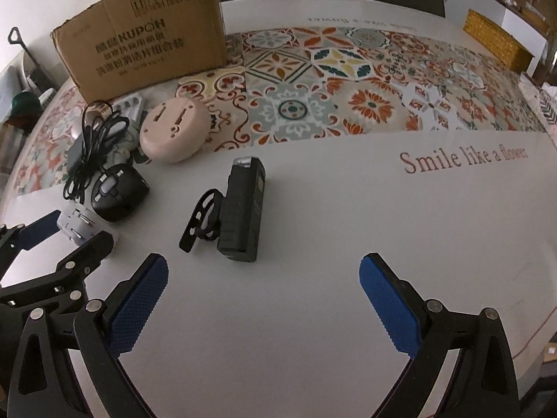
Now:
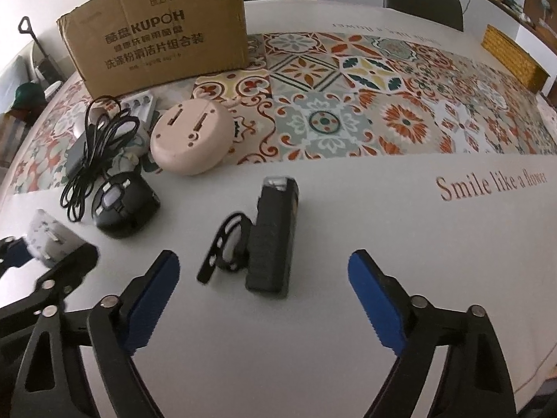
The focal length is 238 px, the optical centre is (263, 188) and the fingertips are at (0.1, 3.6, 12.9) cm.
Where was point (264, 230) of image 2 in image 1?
[232, 200]
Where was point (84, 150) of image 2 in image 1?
[82, 149]
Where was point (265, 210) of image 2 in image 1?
[233, 184]
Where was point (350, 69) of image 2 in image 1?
[321, 60]
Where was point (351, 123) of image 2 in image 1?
[317, 109]
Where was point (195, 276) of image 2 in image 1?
[177, 244]
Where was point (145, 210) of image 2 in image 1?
[137, 194]
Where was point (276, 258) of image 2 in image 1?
[242, 223]
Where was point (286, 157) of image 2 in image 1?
[257, 142]
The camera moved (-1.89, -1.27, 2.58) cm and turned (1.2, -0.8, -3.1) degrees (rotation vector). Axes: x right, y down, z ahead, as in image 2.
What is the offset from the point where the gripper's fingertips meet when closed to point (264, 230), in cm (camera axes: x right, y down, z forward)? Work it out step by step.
In image 1: (232, 200)
Lens distortion: small
Corrected for the turn = (232, 200) rotated by (-1.2, 0.8, 3.1) degrees = (235, 203)
Shift in x = 235 - 264 = -29 px
Pixels from centre = 235 - 263 = -28 px
Depth = (focal length * move right - pixels from centre * move ahead) / shift = (238 * (-1.89) - (-28) * 2.58) / (-29) = (-449.82 - (-72.24)) / (-29) = -377.58 / (-29) = 13.0 cm
Right of the camera = (x - centre x) * depth / focal length = (264 - 263) * 13.0 / 238 = 0.1 cm
Down from the camera = (y - centre y) * depth / focal length = (230 - 188) * 13.0 / 238 = 2.3 cm
From the fingertips = (right, down, depth) - fingertips = (0.1, 2.3, 13.0) - (0.1, 3.6, 12.9) = (0.0, -1.3, 0.1) cm
Is that point where the fingertips would close? maybe
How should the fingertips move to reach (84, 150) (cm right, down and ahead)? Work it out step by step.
In image 1: (82, 149)
Lens distortion: too large to triangulate
Estimated depth ≈ 16.4 cm
Right of the camera ≈ -15.8 cm
Down from the camera ≈ -3.3 cm
From the fingertips = (right, down, depth) - fingertips = (-15.8, -3.3, 16.4) - (0.1, 3.6, 12.9) = (-15.9, -6.9, 3.5) cm
Is that point where the fingertips would close? no
